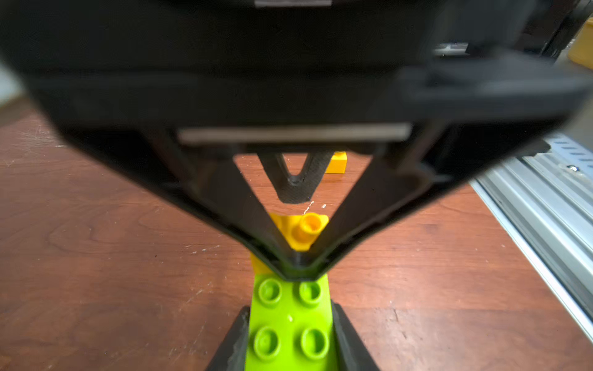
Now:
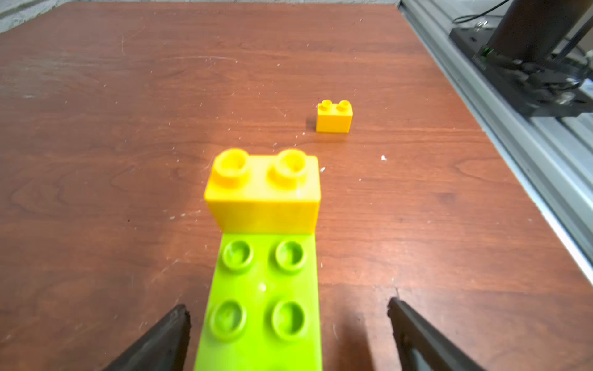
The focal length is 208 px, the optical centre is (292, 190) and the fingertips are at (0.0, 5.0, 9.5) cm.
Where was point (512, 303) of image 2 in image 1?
[494, 320]
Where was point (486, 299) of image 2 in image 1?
[472, 317]
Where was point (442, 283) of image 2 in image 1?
[433, 304]
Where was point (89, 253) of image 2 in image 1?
[120, 286]
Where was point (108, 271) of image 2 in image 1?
[139, 303]
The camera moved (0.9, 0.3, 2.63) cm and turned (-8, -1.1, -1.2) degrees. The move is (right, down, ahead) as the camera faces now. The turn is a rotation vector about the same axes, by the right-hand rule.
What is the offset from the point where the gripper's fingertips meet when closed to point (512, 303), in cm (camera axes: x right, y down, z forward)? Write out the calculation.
In image 1: (494, 320)
Lens distortion: small
With the camera's turn undone = (494, 320) rotated by (8, 1.1, 1.2) degrees = (484, 288)
Shift in x = 484 - 512 = -28 px
Pixels from centre = 484 - 292 = 192 px
Depth = (focal length * move right - pixels from centre * move ahead) / shift = (208 * 0.9 - 192 * 2.63) / (-28) = (187.2 - 504.96) / (-28) = -317.76 / (-28) = 11.3 cm
Right of the camera ~ 12.1 cm
Down from the camera ~ 5.7 cm
From the fingertips = (right, down, depth) - fingertips = (12.1, 5.7, 11.3) - (0.0, 5.0, 9.5) = (12.1, 0.7, 1.8) cm
If I closed now, would that point be between the fingertips? no
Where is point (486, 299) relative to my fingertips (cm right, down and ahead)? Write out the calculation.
In image 1: (472, 317)
Lens distortion: small
With the camera's turn undone = (472, 317) rotated by (8, 1.1, 1.2) degrees = (463, 285)
Shift in x = 463 - 486 = -23 px
Pixels from centre = 463 - 292 = 171 px
Depth = (focal length * move right - pixels from centre * move ahead) / shift = (208 * 0.9 - 171 * 2.63) / (-23) = (187.2 - 449.73) / (-23) = -262.53 / (-23) = 11.4 cm
Right of the camera ~ 10.7 cm
Down from the camera ~ 5.6 cm
From the fingertips = (right, down, depth) - fingertips = (10.7, 5.6, 11.4) - (0.0, 5.0, 9.5) = (10.7, 0.6, 1.9) cm
If I closed now, would that point be between the fingertips? no
